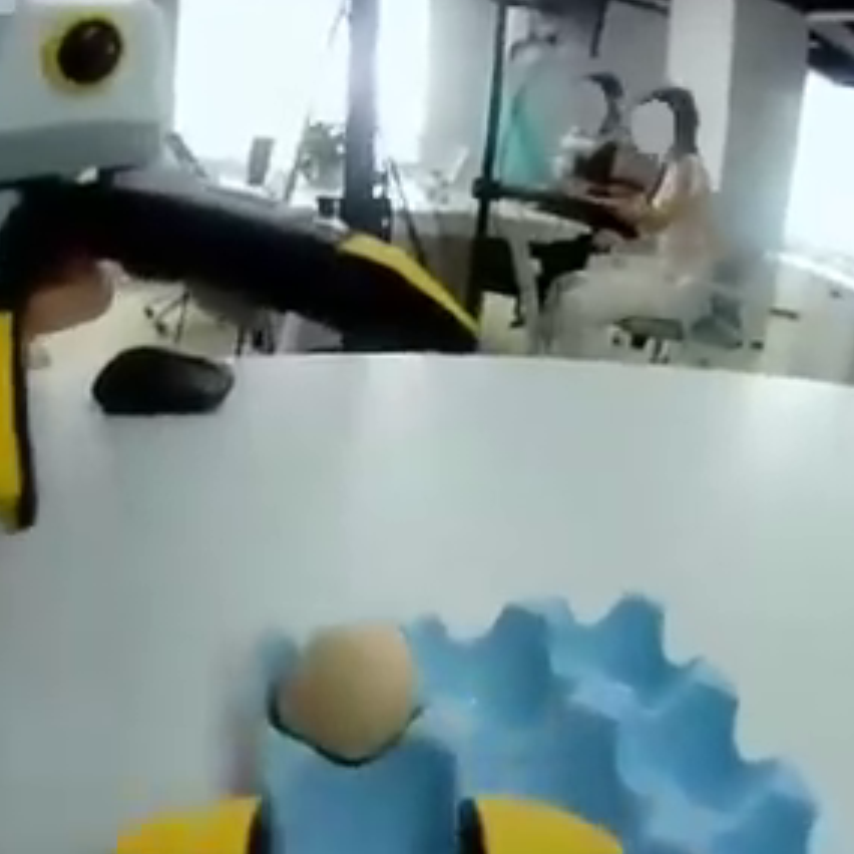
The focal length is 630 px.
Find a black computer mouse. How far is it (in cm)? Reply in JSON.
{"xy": [163, 383], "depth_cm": 39.4}
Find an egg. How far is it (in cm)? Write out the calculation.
Location: (353, 690)
Edges: (272, 693), (413, 693)
Span in pixels = 413 − 272 = 141 px
Actual span ≈ 3.8 cm
Distance from the camera = focal length × actual span / span in pixels = 630 × 3.8 / 141 = 17.0 cm
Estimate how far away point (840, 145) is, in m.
3.171
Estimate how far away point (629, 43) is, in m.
3.313
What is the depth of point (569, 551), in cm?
29.3
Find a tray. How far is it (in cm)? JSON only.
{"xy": [660, 726], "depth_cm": 17.5}
